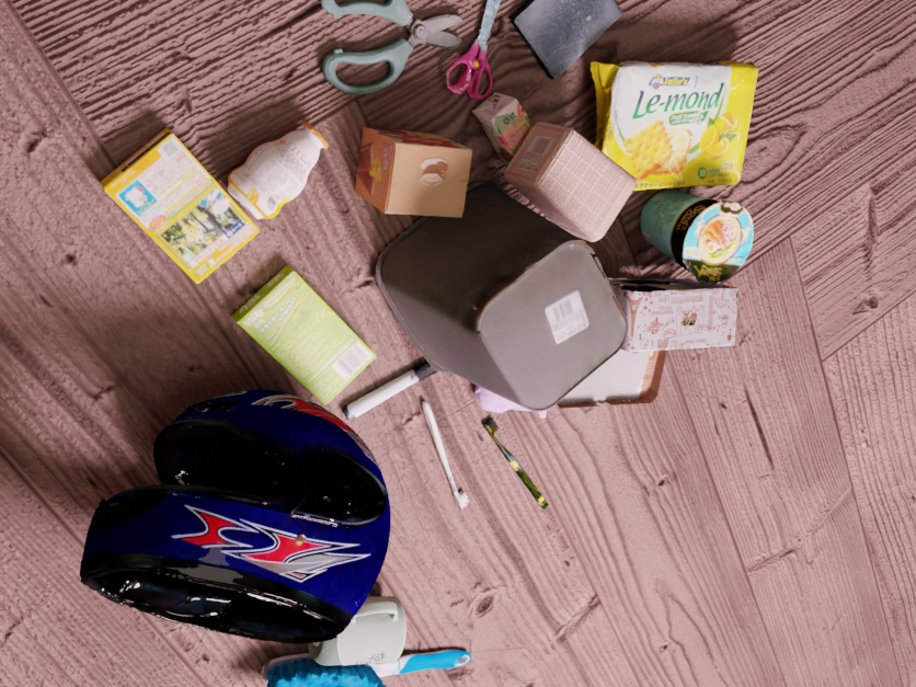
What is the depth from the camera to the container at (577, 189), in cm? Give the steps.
Edges: (519, 146), (619, 213)
Physical size across the line of sight ≈ 13.6 cm
Size in pixels = √((619 - 519)² + (213 - 146)²) = 120 px
Focal length ≈ 1010 px
Depth = focal length × physical size / size in pixels = 1010 × 13.6 / 120 = 114.5 cm
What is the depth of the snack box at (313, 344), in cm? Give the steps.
Edges: (259, 289), (352, 382)
Physical size across the line of sight ≈ 14.9 cm
Size in pixels = √((352 - 259)² + (382 - 289)²) = 132 px
Depth = focal length × physical size / size in pixels = 1010 × 14.9 / 132 = 114.0 cm
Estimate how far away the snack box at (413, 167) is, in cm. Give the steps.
Edges: (356, 169), (469, 180)
Physical size across the line of sight ≈ 12.4 cm
Size in pixels = √((469 - 356)² + (180 - 169)²) = 114 px
Depth = focal length × physical size / size in pixels = 1010 × 12.4 / 114 = 109.9 cm
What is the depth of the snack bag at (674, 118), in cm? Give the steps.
Edges: (596, 126), (749, 126)
Physical size across the line of sight ≈ 19.1 cm
Size in pixels = 749 - 596 = 153 px
Depth = focal length × physical size / size in pixels = 1010 × 19.1 / 153 = 126.1 cm
